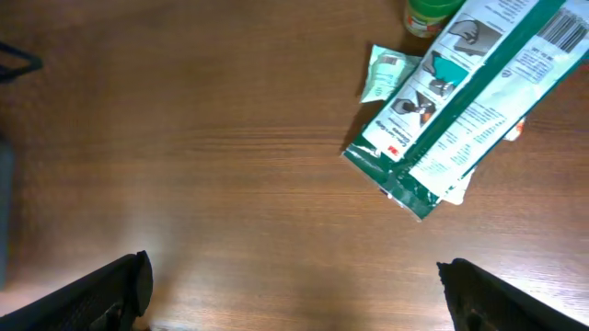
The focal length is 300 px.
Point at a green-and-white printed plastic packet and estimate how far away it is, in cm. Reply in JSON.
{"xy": [460, 102], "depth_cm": 35.7}
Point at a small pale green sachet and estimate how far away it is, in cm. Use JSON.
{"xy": [386, 74], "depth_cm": 40.5}
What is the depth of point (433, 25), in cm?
38.0
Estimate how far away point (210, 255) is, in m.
0.494
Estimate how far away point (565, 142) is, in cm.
37.2
